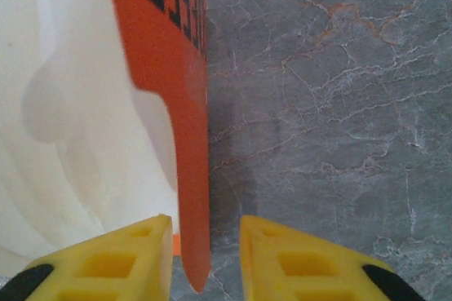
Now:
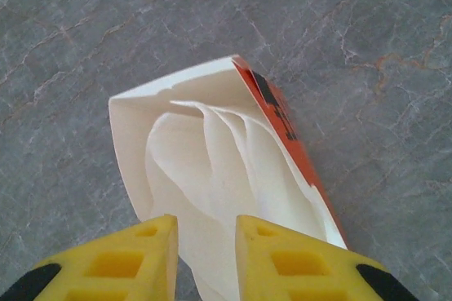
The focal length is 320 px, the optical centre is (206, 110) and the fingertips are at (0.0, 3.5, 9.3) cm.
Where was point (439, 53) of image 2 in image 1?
[400, 26]
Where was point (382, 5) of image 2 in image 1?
out of view
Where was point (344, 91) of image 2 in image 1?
[282, 27]
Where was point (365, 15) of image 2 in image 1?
out of view
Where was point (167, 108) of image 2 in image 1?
out of view
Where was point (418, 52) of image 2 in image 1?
[380, 16]
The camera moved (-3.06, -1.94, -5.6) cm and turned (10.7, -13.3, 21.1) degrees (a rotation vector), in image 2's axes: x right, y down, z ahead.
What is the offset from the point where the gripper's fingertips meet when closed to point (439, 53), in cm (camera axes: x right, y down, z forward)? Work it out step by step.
In image 1: (400, 26)
Lens distortion: small
Corrected for the turn = (400, 26) rotated by (-10.7, 13.3, -21.1) degrees = (462, -8)
Shift in y = -8 - 53 = -61 px
Pixels from centre = -8 - 110 = -118 px
Depth = (focal length * move down - pixels from centre * move ahead) / shift = (320 * (-1.94) - (-118) * (-5.6)) / (-61) = (-620.8 - 660.8) / (-61) = -1281.6 / (-61) = 21.0 cm
Right of the camera: about 15.5 cm
Down from the camera: about -3.8 cm
From the fingertips = (right, down, depth) - fingertips = (15.5, -3.8, 21.0) - (0.0, 3.5, 9.3) = (15.5, -7.3, 11.7) cm
Between the fingers? no
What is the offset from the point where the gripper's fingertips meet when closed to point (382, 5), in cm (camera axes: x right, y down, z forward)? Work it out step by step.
In image 1: out of view, so can't triangulate
Estimated depth: about 22.3 cm
Right of the camera: about 12.4 cm
Down from the camera: about -7.4 cm
From the fingertips = (right, down, depth) - fingertips = (12.4, -7.4, 22.3) - (0.0, 3.5, 9.3) = (12.4, -10.9, 13.0) cm
Between the fingers? no
